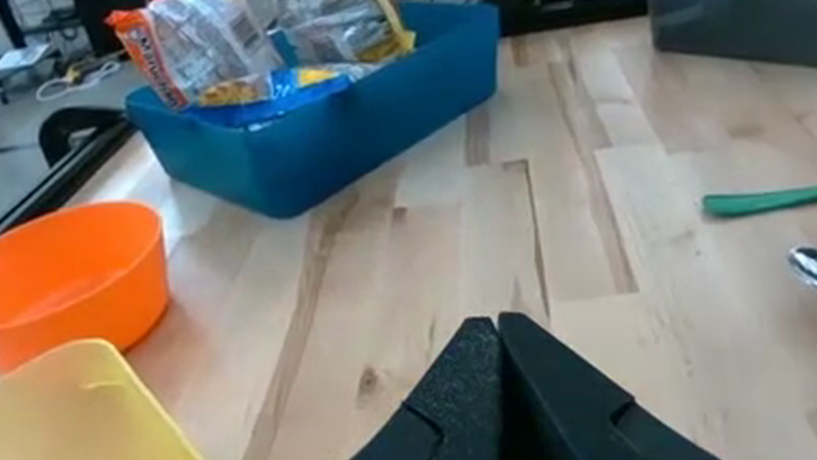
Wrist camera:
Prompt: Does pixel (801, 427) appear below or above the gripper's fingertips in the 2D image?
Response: below

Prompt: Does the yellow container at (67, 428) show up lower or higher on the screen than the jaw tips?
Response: lower

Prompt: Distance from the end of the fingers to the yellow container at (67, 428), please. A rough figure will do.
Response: roughly 22 cm

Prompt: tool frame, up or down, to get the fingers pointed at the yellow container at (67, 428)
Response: down

